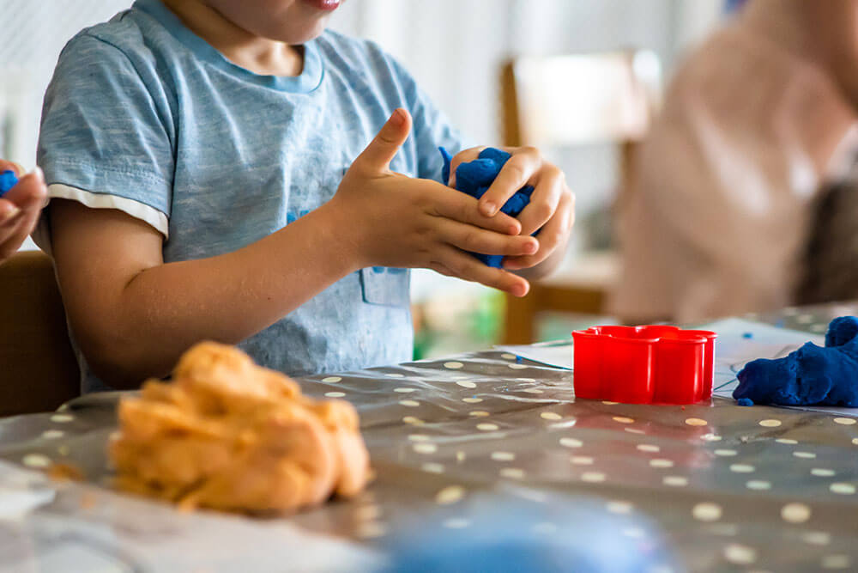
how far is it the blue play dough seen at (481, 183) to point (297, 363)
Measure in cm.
The distance is about 20.8 centimetres.
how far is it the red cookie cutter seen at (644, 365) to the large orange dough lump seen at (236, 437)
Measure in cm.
The distance is about 26.7 centimetres.
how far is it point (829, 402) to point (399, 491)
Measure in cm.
The distance is about 29.3 centimetres.
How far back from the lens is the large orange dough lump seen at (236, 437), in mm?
581 millimetres.
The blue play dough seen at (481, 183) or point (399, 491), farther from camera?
The blue play dough seen at (481, 183) lies farther out.
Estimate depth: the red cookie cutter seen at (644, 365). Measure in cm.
Looks like 76.0 centimetres.
